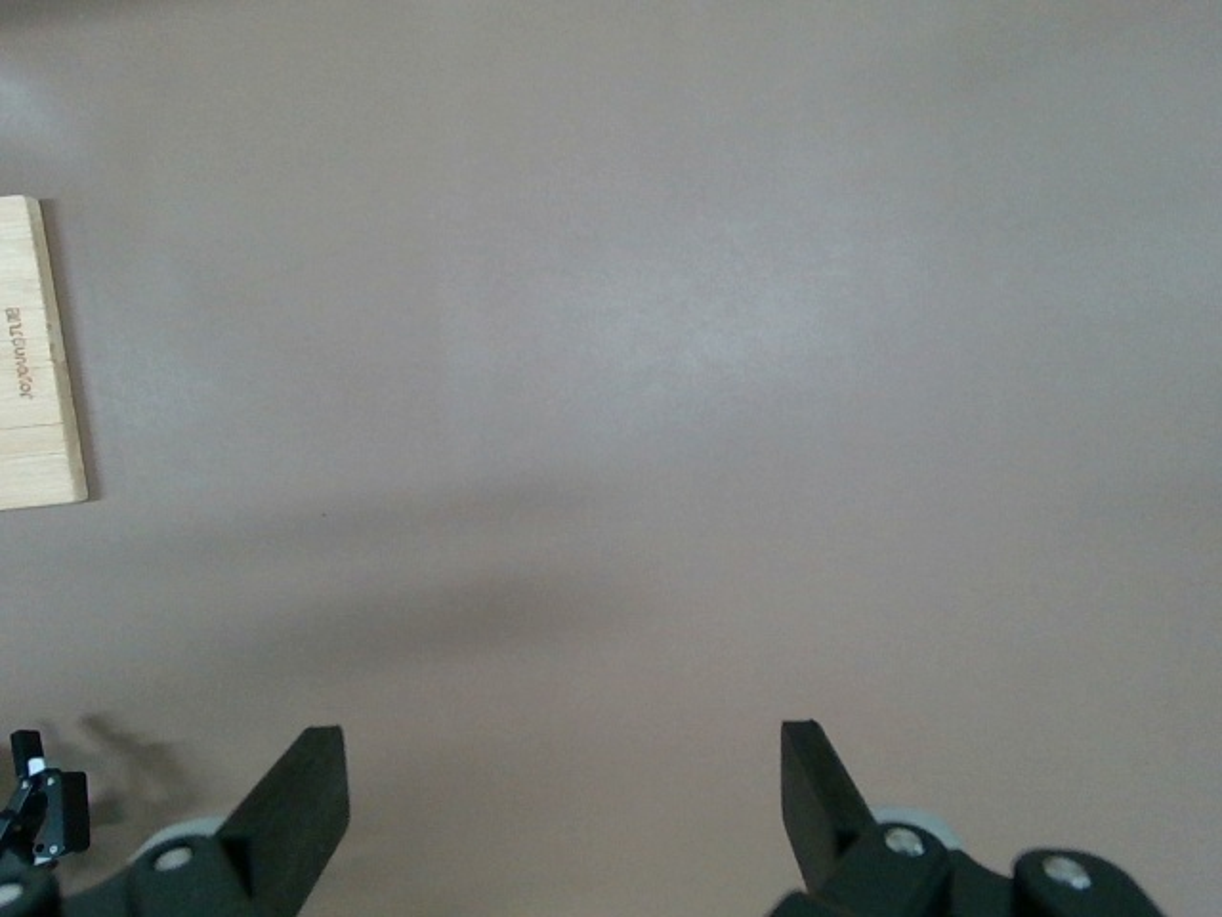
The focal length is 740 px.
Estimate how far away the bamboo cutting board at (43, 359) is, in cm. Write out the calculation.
Real span ≈ 20.9 cm
Endpoints: (43, 235), (43, 505)
Span in pixels = 505 − 235 = 270 px
Depth = focal length × real span ÷ span in pixels = 740 × 20.9 ÷ 270 = 57.3 cm
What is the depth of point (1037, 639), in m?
0.626
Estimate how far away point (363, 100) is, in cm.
56.8
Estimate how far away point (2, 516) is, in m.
0.589
